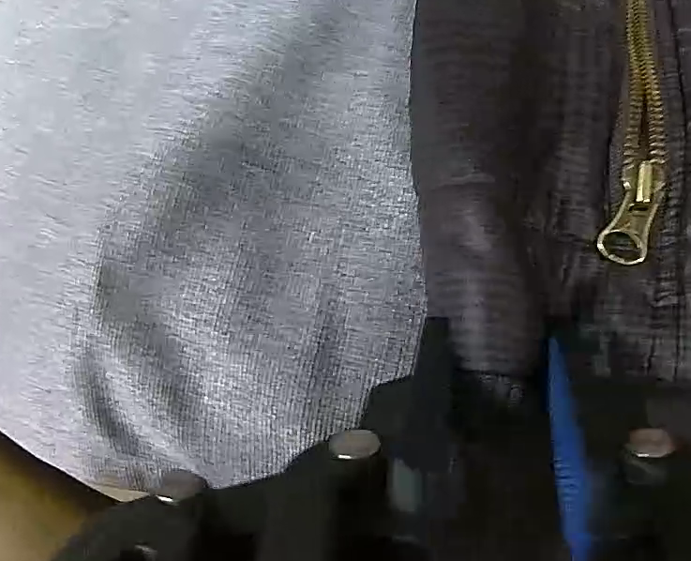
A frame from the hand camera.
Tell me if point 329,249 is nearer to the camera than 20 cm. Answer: Yes
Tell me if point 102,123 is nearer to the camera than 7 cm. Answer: No
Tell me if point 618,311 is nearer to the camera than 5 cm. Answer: No
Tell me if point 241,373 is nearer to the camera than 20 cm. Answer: Yes
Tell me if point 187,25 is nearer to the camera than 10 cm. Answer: No
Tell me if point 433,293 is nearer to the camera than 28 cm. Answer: Yes
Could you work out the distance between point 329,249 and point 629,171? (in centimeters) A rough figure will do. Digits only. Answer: 7
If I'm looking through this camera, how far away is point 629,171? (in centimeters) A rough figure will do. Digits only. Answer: 12
